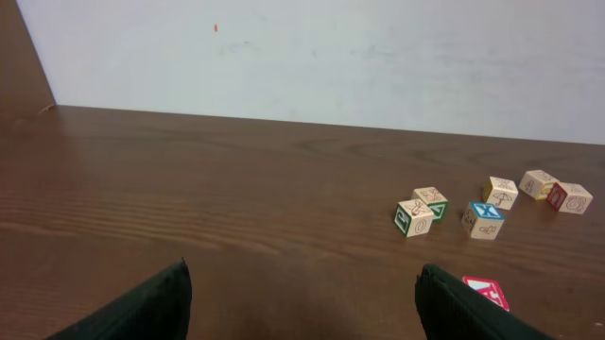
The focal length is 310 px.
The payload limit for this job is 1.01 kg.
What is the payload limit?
The payload limit is 1.01 kg.
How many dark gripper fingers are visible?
Two dark gripper fingers are visible.
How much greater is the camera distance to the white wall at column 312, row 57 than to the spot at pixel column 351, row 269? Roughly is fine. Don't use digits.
Twenty-five centimetres
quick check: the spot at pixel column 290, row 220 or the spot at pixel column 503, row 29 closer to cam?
The spot at pixel column 290, row 220
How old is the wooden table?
I can't tell the table's age from the photo.
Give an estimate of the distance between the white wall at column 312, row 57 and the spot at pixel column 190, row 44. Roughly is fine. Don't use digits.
Twenty-two centimetres
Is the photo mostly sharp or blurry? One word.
Sharp
